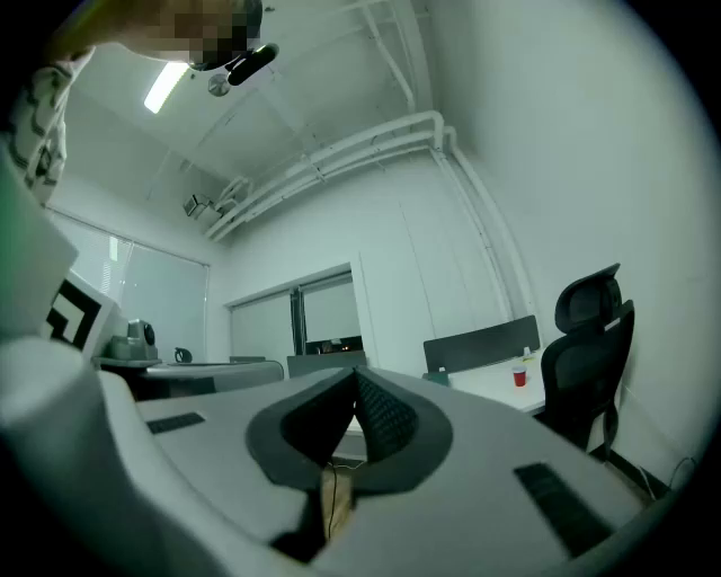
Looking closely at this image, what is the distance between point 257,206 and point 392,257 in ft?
5.929

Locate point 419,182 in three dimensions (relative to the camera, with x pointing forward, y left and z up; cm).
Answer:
(146.4, -58.7, 102.3)

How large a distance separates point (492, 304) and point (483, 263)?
327 millimetres

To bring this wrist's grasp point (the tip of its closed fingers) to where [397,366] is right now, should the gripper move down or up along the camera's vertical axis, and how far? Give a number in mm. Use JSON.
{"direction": "down", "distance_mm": 572}

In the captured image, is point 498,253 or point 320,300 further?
point 320,300

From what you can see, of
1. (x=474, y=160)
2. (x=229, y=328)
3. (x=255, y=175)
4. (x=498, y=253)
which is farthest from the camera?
(x=229, y=328)

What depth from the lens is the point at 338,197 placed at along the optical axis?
5.811ft

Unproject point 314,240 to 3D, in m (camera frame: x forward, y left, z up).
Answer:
(1.756, 0.481, 0.490)

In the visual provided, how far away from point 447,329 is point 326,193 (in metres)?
1.910

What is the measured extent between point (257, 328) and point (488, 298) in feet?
8.293

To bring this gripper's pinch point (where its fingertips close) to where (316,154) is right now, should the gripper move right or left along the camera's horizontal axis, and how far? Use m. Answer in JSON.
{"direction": "left", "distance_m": 0.422}

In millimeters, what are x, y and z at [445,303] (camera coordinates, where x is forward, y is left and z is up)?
(1198, -647, -132)

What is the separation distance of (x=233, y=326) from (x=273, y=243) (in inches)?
56.33

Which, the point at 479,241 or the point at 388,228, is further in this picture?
the point at 388,228

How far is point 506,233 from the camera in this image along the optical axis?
1037mm

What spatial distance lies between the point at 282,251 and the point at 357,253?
0.993m

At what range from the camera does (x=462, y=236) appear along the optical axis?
123.8 centimetres

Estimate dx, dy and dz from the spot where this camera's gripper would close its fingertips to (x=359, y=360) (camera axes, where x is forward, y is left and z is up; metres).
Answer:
(1.135, -0.008, -0.514)

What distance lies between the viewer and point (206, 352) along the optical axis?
1800 millimetres

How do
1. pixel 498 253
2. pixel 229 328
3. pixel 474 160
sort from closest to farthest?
pixel 498 253 → pixel 474 160 → pixel 229 328

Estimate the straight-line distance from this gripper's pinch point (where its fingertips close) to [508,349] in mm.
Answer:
1298

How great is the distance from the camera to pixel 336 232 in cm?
167.5

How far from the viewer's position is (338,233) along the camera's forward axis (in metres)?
1.663

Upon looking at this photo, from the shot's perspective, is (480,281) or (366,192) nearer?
(480,281)

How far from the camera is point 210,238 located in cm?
218.0

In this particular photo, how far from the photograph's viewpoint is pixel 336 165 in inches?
60.45

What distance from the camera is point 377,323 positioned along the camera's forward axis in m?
1.349
